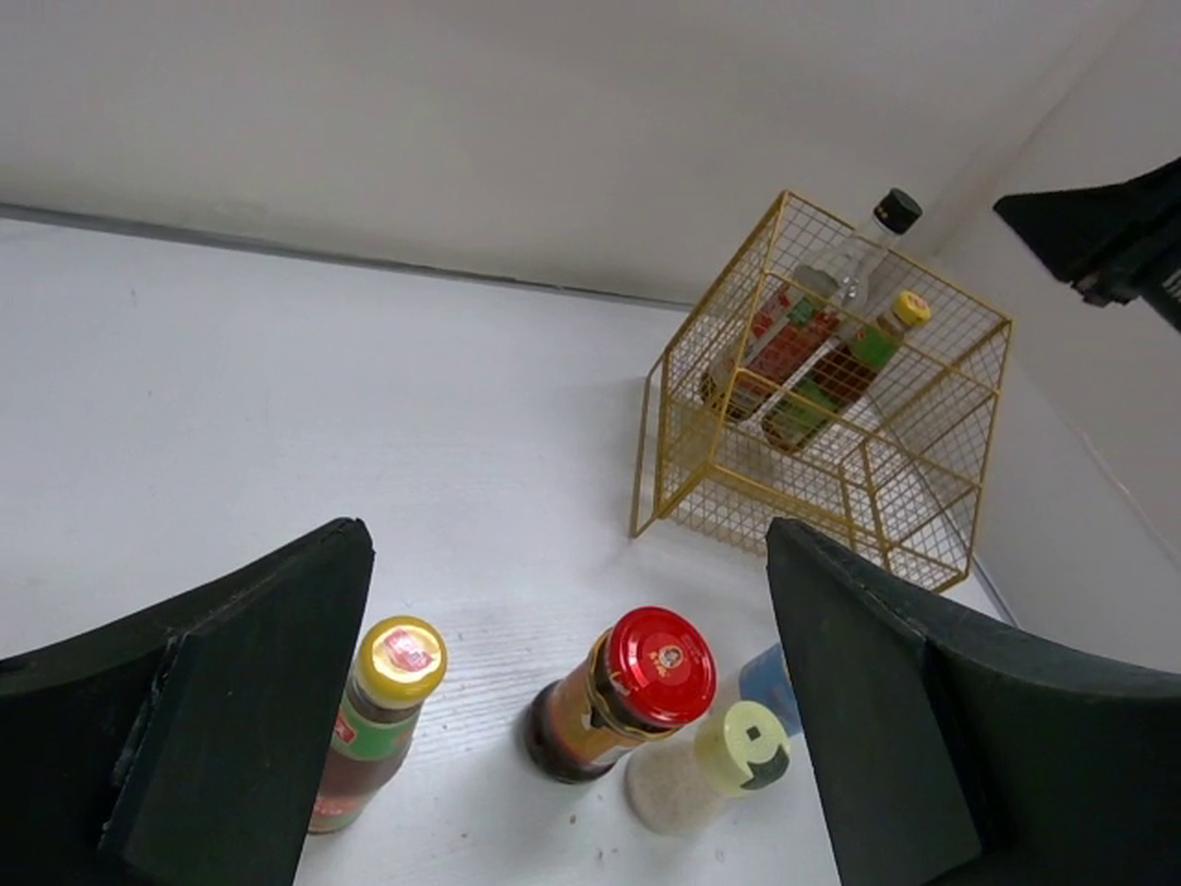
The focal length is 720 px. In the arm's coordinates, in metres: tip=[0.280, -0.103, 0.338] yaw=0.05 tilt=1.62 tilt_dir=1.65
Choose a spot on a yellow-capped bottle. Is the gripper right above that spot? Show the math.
Yellow-capped bottle: pixel (379, 730)
Spot straight below the gripper: (311, 869)
Error right in the image ≈ -0.002 m
Error up in the image ≈ 0.022 m
Image right, in the arm's axes = (cos(yaw), sin(yaw)) = (cos(0.05), sin(0.05)) = (0.999, 0.050)
Image up, in the arm's axes = (-sin(yaw), cos(yaw)) = (-0.050, 0.999)
Move = error right × image right + error up × image up = -0.002 × (0.999, 0.050) + 0.022 × (-0.050, 0.999) = (-0.003, 0.022) m
Goal = tip + move = (0.280, -0.103) + (-0.003, 0.022) = (0.277, -0.081) m
Distance to move = √((-0.003)² + 0.022²) = 0.022 m
Lined up (within 0.02 m)? 0.022 ≥ 0.02, so no
